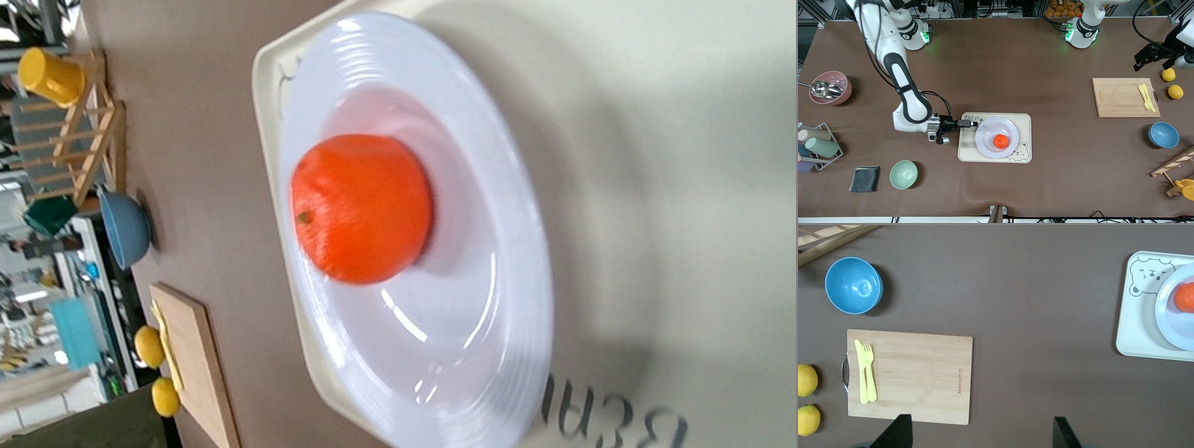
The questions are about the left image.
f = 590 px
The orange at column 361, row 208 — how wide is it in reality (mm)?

Something like 69 mm.

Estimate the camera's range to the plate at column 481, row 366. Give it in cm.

Looks like 29.7 cm.

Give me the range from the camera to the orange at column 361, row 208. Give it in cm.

Looks like 27.1 cm.

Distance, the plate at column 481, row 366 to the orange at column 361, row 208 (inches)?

Around 3.9 in, point to point.

